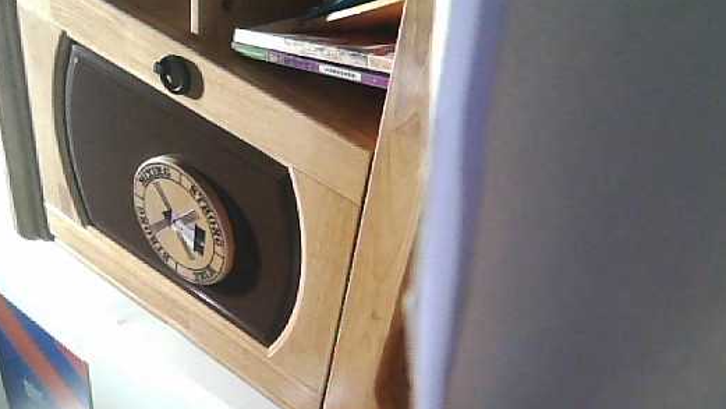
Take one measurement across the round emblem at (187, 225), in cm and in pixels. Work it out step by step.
Real size ≈ 17.1 cm
Edges: (147, 159), (219, 279)
Size in the image = √((219 - 147)² + (279 - 159)²) = 140 px
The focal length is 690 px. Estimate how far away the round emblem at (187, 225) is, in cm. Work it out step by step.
Distance = focal length · real size / size in the image = 690 · 17.1 / 140 = 84.3 cm
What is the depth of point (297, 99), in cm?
72.0
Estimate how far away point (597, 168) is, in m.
0.15
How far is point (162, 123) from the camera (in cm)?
82.0
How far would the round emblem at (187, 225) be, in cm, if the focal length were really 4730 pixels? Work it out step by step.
Distance = focal length · real size / size in the image = 4730 · 17.1 / 140 = 577.7 cm
